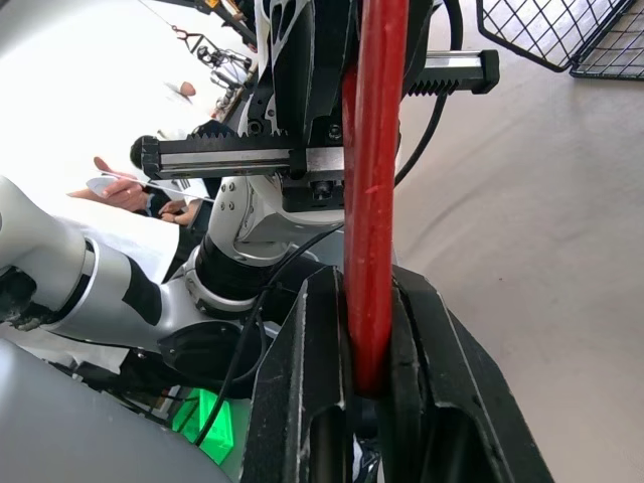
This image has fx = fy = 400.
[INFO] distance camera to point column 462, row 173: 30.0 centimeters
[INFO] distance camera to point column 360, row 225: 6.1 centimeters
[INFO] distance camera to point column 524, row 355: 18.9 centimeters
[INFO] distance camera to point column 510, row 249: 23.0 centimeters
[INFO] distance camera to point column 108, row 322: 27.1 centimeters
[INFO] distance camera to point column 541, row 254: 21.3 centimeters
